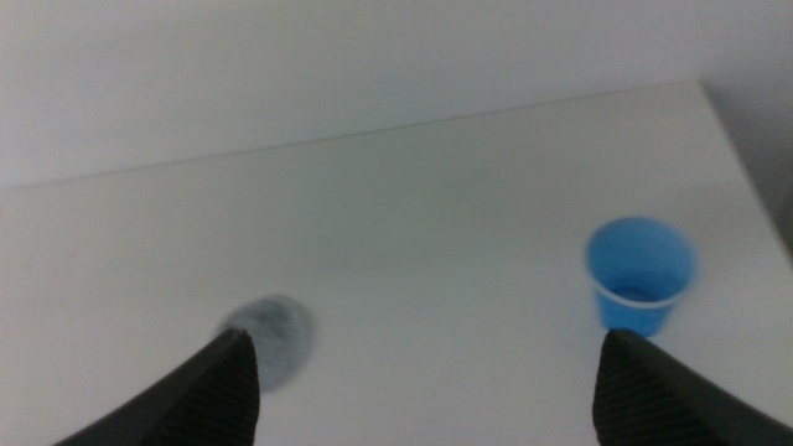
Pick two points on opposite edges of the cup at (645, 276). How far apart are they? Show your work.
Real size ~ 7.0 cm
Edge pixels: (591, 276), (694, 276)
Apparent size = 694 - 591 = 103 px
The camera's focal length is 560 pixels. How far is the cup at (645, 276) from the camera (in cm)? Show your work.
Depth = focal length * real size / apparent size = 560 * 7.0 / 103 = 38.1 cm
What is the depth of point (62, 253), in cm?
62.6
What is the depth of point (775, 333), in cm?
39.6
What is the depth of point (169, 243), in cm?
59.5
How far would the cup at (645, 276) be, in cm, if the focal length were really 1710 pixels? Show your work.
Depth = focal length * real size / apparent size = 1710 * 7.0 / 103 = 116.2 cm
